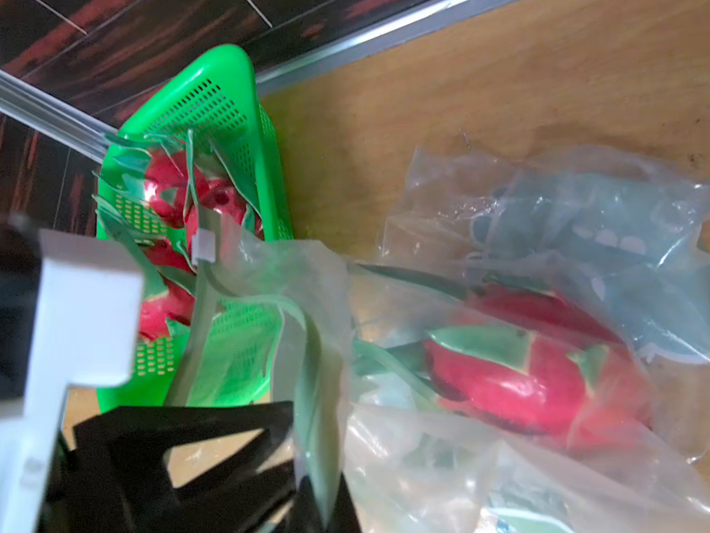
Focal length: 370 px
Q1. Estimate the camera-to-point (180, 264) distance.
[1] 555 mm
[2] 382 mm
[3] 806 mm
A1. 2

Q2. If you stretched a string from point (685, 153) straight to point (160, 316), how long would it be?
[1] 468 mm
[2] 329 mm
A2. 1

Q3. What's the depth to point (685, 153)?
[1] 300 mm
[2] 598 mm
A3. 1

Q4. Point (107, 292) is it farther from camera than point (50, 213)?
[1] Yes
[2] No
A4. 2

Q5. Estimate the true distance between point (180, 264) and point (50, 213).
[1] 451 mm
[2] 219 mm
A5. 1

